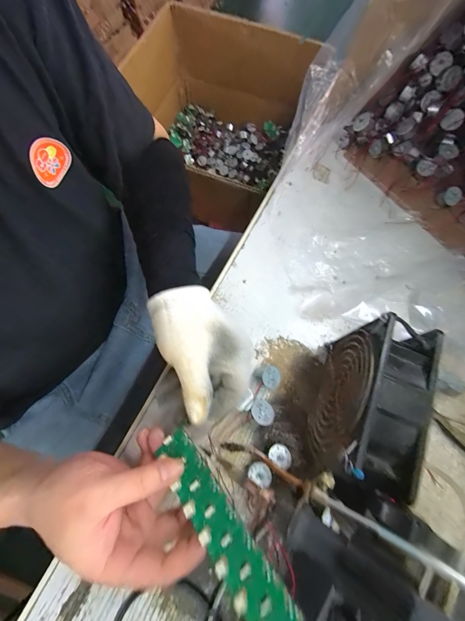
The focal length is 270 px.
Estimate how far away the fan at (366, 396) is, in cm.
23.6
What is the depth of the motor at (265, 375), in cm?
29.1
